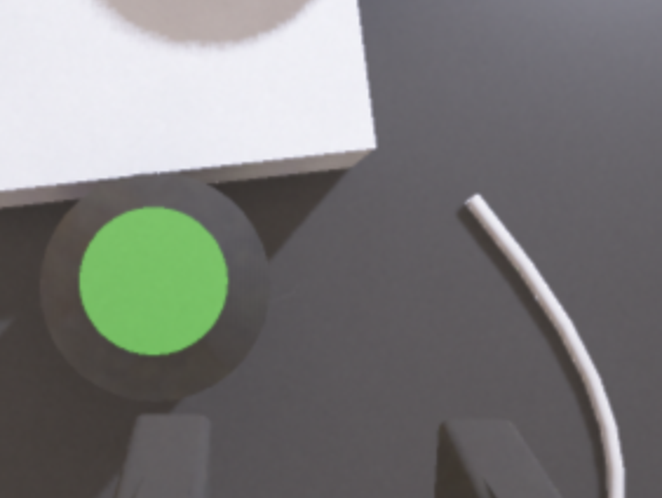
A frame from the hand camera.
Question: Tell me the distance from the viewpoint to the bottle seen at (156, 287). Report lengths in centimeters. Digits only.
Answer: 21.2

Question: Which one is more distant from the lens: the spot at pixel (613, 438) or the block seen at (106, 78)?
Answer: spot at pixel (613, 438)

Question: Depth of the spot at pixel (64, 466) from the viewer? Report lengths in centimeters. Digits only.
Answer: 32.8

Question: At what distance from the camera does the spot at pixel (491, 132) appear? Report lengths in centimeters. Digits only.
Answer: 35.7

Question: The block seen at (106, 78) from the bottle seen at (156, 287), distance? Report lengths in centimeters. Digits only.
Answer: 10.7

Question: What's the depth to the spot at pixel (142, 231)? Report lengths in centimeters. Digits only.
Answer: 21.3

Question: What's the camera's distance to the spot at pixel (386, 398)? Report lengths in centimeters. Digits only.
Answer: 34.6

